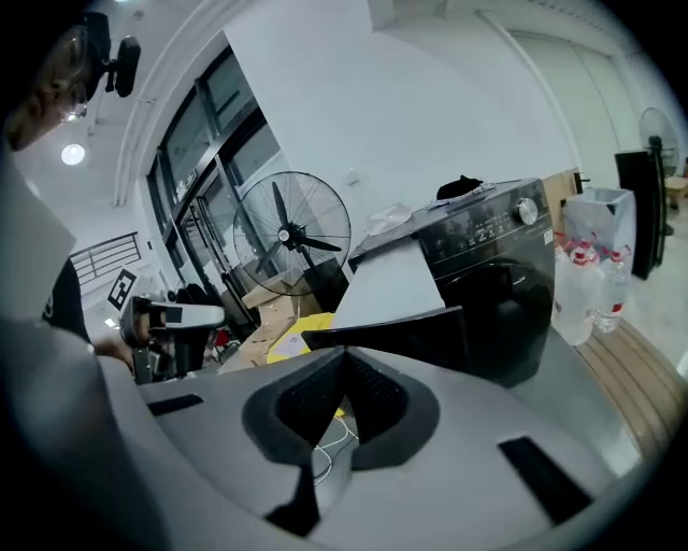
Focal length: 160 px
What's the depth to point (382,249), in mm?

440 millimeters

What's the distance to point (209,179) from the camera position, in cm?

174.7 centimeters

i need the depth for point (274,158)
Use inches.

58.9 inches

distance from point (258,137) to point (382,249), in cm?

220.1 centimeters

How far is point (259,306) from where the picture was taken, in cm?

153.4 centimeters

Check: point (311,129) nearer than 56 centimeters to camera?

no

